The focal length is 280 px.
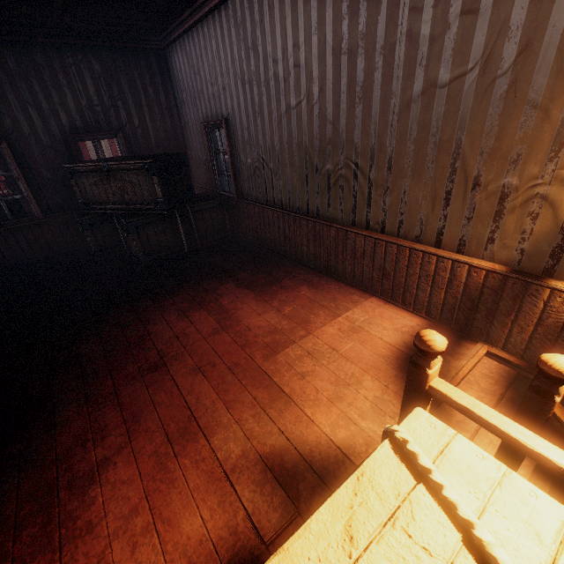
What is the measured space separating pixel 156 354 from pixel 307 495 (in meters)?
2.13

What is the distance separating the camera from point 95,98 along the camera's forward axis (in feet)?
19.1

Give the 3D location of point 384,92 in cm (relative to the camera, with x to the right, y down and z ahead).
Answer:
(102, -188, 280)

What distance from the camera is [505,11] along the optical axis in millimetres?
1959

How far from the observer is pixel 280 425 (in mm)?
2297

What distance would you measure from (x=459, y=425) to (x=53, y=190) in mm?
7863

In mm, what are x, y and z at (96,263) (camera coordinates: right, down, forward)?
(-3723, -380, 5660)

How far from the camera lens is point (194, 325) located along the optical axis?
357 centimetres

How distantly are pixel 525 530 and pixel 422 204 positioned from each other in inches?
103

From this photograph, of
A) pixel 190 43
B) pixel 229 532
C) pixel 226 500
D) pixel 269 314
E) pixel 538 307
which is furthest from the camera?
pixel 190 43

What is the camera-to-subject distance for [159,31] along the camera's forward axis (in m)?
5.70

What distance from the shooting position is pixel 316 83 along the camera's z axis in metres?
3.40

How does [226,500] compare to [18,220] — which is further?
[18,220]

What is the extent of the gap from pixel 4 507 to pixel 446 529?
2.74 meters

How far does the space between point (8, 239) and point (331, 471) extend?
24.1 ft

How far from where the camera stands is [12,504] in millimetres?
1948

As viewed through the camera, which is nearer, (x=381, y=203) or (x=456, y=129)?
(x=456, y=129)

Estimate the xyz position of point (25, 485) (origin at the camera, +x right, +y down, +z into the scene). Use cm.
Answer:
(-187, 148, 205)

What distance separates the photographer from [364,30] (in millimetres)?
2746

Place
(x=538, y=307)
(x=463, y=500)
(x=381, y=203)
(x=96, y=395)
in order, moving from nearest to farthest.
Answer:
(x=463, y=500)
(x=538, y=307)
(x=96, y=395)
(x=381, y=203)

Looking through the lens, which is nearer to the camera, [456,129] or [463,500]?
[463,500]

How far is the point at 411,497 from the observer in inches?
40.7

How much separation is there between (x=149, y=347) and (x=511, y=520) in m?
3.28
